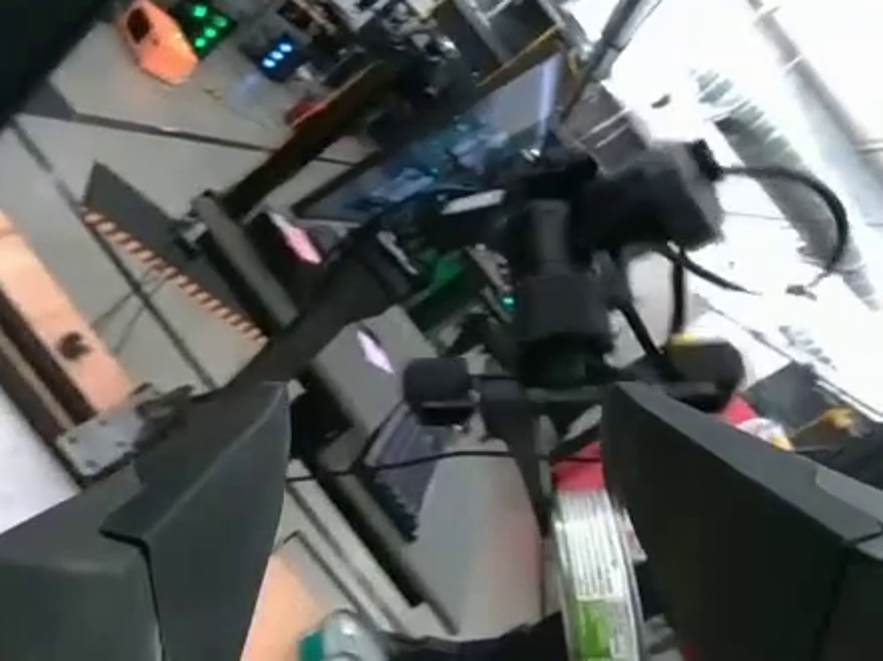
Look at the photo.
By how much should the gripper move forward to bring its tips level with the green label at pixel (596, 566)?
16.9 cm
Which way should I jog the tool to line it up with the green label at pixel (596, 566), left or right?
right
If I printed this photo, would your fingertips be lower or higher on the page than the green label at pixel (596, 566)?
higher
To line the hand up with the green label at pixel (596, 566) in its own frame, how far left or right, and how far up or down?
right by 9.8 cm and down by 18.2 cm
